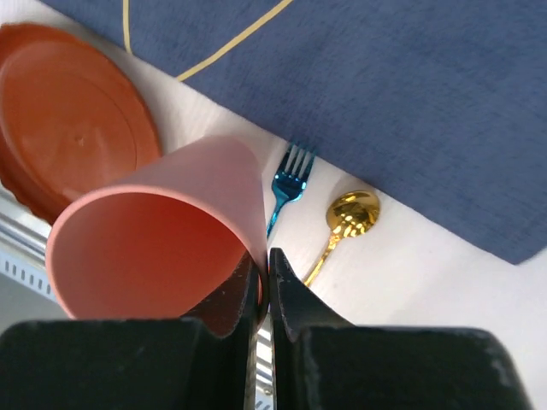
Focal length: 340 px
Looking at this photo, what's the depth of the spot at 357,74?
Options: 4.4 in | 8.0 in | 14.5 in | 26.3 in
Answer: 8.0 in
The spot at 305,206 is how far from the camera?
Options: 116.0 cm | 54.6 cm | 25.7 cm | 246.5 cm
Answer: 25.7 cm
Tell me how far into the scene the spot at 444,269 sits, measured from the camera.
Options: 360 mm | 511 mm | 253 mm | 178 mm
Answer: 253 mm
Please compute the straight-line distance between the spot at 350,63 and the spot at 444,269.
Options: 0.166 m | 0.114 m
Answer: 0.166 m
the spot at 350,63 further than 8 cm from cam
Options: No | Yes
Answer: Yes
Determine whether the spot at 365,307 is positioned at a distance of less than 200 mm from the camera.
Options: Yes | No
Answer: No
